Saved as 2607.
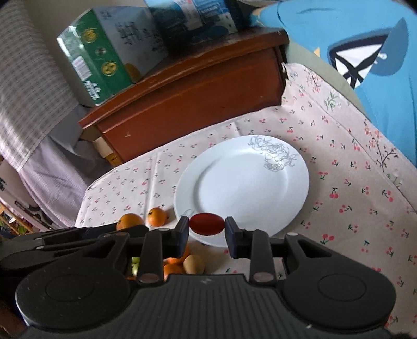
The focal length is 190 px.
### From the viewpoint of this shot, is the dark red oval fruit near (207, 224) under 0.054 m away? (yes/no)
No

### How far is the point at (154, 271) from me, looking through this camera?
0.061 m

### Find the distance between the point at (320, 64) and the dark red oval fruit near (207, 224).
0.269 m

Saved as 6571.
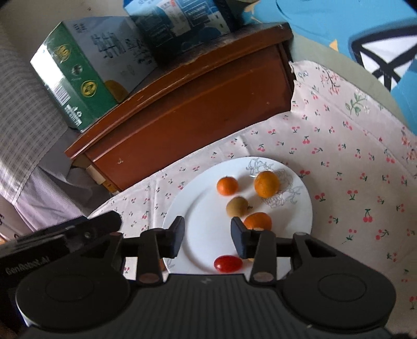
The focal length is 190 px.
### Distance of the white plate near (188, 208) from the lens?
0.289 m

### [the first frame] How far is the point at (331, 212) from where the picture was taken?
0.201 m

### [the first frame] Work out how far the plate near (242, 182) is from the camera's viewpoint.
0.289 m

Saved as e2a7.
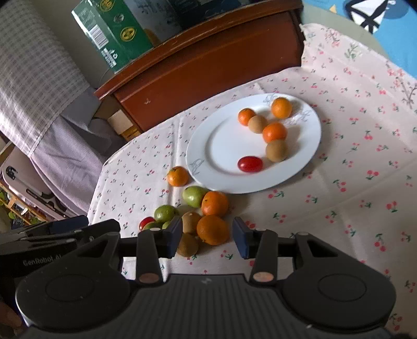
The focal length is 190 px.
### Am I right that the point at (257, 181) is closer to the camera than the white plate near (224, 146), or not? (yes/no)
Yes

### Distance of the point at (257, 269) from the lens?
0.062 m

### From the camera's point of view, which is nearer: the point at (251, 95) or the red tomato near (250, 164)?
The red tomato near (250, 164)

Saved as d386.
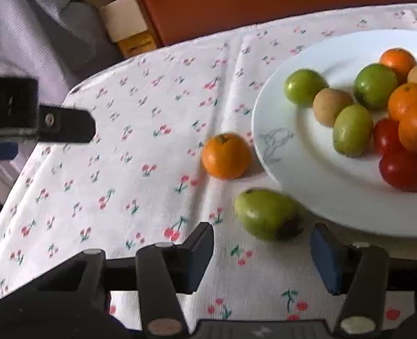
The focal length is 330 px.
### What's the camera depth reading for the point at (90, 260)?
0.085 m

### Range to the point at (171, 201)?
0.222 m

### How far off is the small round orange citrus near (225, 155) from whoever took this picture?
0.204 m

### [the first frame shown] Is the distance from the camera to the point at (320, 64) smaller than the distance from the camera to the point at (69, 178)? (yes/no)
Yes

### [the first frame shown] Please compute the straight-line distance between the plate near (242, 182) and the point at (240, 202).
0.035 m

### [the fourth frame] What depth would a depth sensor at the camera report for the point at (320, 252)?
0.109 m

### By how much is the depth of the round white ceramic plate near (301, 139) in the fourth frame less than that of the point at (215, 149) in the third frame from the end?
0.160 m

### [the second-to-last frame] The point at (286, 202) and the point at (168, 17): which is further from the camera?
The point at (168, 17)

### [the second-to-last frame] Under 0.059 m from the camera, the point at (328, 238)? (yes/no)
No

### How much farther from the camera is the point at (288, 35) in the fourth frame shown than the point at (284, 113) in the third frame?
0.064 m

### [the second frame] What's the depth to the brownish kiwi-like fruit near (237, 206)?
0.229 m

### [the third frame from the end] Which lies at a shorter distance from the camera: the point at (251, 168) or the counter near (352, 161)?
The counter near (352, 161)

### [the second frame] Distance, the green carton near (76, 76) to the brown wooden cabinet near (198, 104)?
0.227 m

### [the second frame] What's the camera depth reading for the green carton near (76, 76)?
0.241 m

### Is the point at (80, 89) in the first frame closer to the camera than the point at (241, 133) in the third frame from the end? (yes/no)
No

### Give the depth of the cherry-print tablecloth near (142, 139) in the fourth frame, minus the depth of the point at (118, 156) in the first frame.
-0.193 m

